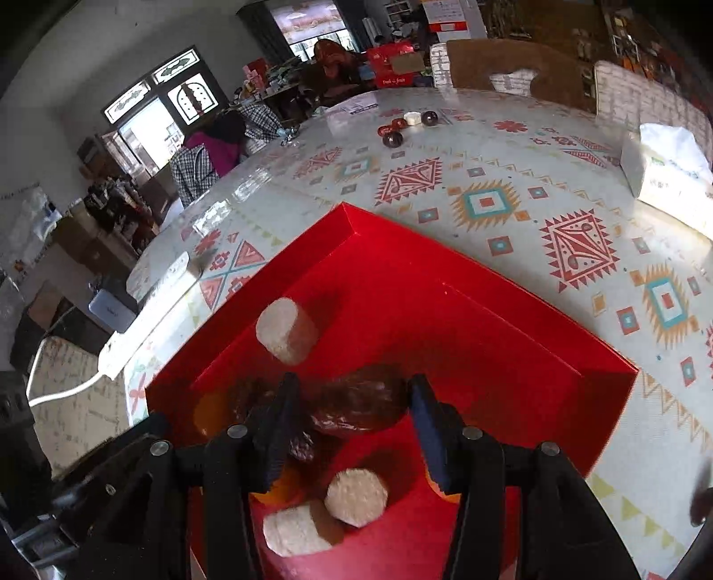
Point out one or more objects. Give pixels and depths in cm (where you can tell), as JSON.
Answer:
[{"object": "tissue box", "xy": [669, 179]}, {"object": "dark brown fruit", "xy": [361, 403], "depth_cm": 11.5}, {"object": "red tray", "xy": [444, 276], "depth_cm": 16.7}]

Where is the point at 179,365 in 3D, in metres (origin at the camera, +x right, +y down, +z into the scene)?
(-0.141, 0.047, 0.189)

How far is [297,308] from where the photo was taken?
166mm

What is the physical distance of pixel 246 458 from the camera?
6.8 centimetres

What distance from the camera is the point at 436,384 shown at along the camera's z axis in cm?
14.0

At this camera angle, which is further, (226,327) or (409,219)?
(409,219)

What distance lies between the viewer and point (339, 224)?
222 millimetres

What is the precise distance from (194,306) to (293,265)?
14.7 centimetres

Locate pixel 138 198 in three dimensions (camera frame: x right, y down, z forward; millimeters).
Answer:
(-2914, -1496, 2660)

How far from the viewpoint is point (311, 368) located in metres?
0.173

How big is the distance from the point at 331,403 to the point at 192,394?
0.503 ft

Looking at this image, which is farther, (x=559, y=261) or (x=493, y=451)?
(x=559, y=261)

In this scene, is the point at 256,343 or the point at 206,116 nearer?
the point at 256,343

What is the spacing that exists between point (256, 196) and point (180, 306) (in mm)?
204

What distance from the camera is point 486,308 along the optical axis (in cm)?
15.1

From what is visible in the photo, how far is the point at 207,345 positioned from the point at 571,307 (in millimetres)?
267

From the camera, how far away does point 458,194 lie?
0.226 meters

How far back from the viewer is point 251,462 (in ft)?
0.218
